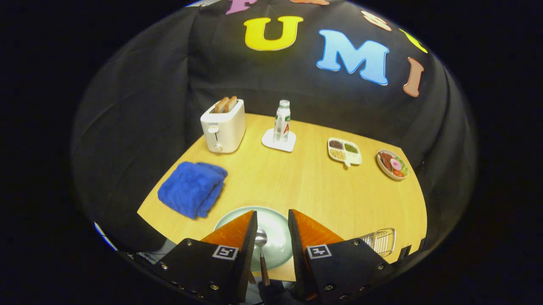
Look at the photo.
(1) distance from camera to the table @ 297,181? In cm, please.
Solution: 41.5 centimeters
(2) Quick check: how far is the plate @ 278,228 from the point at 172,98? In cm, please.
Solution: 85.7 centimeters
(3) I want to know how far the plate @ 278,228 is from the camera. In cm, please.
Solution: 28.8 centimeters
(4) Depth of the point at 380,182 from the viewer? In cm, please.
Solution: 41.7 centimeters
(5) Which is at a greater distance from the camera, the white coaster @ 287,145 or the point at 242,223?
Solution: the white coaster @ 287,145
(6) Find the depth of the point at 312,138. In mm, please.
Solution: 595 millimeters
